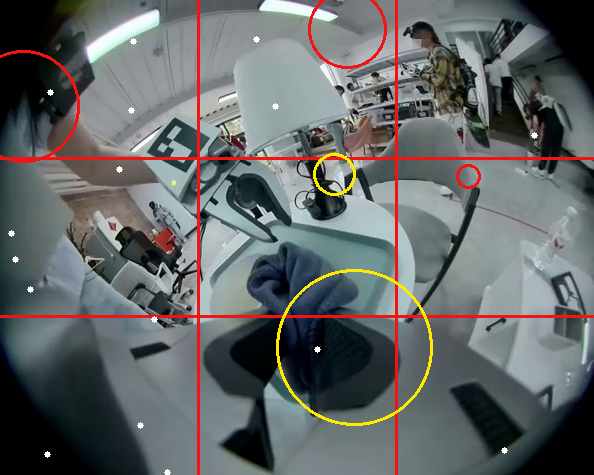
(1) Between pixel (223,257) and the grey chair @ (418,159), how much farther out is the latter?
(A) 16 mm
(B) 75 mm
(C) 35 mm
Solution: B
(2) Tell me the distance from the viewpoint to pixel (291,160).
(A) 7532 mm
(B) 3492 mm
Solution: B
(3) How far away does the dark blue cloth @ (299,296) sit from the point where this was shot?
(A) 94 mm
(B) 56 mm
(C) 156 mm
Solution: A
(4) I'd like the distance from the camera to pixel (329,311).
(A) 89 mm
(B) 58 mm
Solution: A
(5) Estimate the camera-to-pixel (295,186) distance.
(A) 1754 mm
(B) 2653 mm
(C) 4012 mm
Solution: B
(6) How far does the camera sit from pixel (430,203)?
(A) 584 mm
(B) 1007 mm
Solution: B
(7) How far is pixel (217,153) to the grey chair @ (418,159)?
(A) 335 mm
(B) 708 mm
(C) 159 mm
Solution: B
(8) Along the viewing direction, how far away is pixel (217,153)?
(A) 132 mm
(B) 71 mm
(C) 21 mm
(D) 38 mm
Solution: A
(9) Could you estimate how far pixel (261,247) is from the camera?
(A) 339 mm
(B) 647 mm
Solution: A
